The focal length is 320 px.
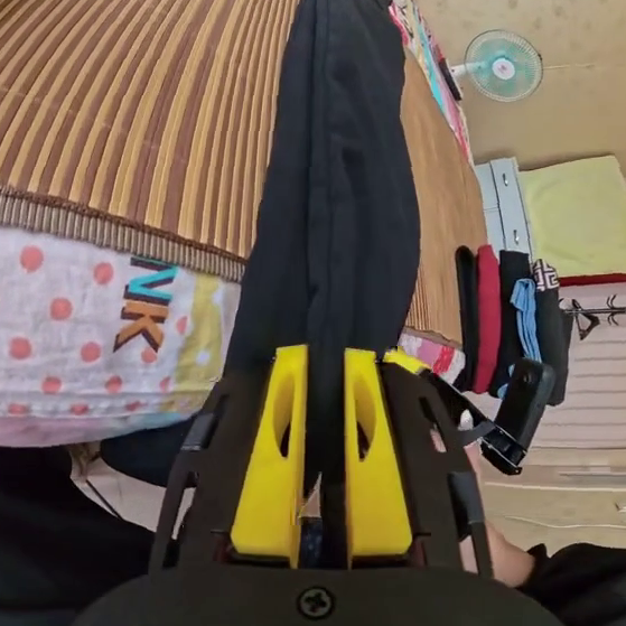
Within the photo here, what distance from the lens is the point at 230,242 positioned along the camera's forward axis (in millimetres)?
176

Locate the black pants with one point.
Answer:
(337, 178)

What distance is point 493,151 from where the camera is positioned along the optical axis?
190.3 cm

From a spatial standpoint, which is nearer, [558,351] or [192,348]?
[192,348]

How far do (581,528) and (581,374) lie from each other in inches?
57.61

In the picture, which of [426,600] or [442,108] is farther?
[442,108]

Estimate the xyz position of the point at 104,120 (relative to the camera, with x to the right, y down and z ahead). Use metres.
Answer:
(-0.096, -0.092, 0.115)

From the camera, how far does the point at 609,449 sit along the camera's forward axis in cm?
160.0

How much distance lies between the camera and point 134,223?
127mm

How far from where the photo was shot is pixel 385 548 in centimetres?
5.4

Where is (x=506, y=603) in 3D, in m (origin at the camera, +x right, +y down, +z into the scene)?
(0.036, 0.052, 0.035)

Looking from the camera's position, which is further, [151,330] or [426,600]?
[151,330]

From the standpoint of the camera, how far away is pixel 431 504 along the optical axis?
62mm

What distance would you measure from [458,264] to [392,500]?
83.2cm

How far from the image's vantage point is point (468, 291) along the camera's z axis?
77.6 cm

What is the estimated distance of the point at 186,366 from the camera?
0.168 meters

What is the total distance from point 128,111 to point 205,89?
0.203 ft

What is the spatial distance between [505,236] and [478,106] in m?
0.879

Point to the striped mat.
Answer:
(102, 66)
